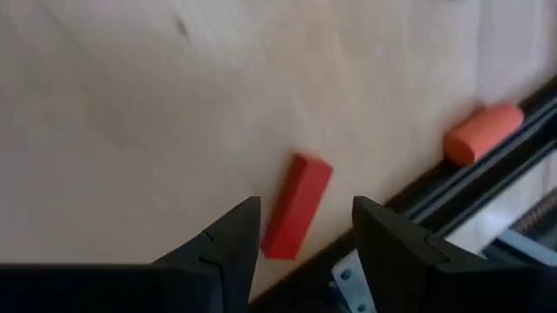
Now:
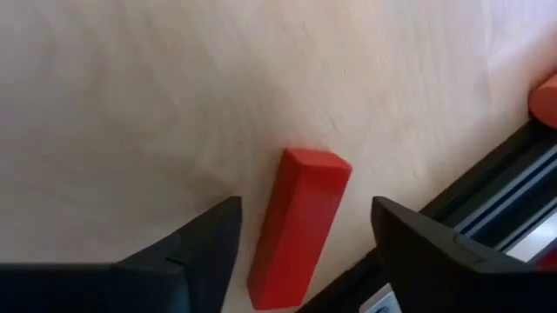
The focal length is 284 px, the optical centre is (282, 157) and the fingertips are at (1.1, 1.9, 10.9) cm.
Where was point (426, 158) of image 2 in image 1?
[380, 176]
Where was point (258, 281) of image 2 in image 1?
[269, 239]
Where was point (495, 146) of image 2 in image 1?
[423, 173]
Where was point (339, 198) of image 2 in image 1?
[325, 188]
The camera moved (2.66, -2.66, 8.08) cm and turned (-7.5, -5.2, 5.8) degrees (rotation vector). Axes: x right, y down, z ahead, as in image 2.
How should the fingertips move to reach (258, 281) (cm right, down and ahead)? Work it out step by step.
Match in image 1: (269, 239)
Lens distortion: small
Without the rotation = (269, 239) rotated by (7.5, 5.2, -5.8) degrees = (301, 200)
Shift in y = 200 - 281 = -81 px
Pixels from centre = 200 - 157 = 43 px
Depth = (focal length * move down - pixels from centre * move ahead) / shift = (284 * (-2.66) - 43 * 8.08) / (-81) = (-755.44 - 347.44) / (-81) = -1102.88 / (-81) = 13.6 cm
Right of the camera = (x - centre x) * depth / focal length = (258 - 282) * 13.6 / 284 = -1.1 cm
Down from the camera = (y - centre y) * depth / focal length = (281 - 157) * 13.6 / 284 = 5.9 cm
From the fingertips = (right, down, depth) - fingertips = (-1.1, 5.9, 13.6) - (1.1, 1.9, 10.9) = (-2.2, 4.0, 2.7) cm
Between the fingers? no
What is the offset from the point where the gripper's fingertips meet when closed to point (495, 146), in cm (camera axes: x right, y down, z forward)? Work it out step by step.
Match in image 1: (423, 173)
Lens distortion: small
Without the rotation = (423, 173) rotated by (7.5, 5.2, -5.8) degrees = (457, 119)
Shift in x = 457 - 495 = -38 px
Pixels from centre = 457 - 282 = 175 px
Depth = (focal length * move right - pixels from centre * move ahead) / shift = (284 * 2.66 - 175 * 8.08) / (-38) = (755.44 - 1414) / (-38) = -658.56 / (-38) = 17.3 cm
Right of the camera ≈ 13.2 cm
Down from the camera ≈ -0.7 cm
From the fingertips = (right, down, depth) - fingertips = (13.2, -0.7, 17.3) - (1.1, 1.9, 10.9) = (12.1, -2.6, 6.4) cm
Between the fingers? no
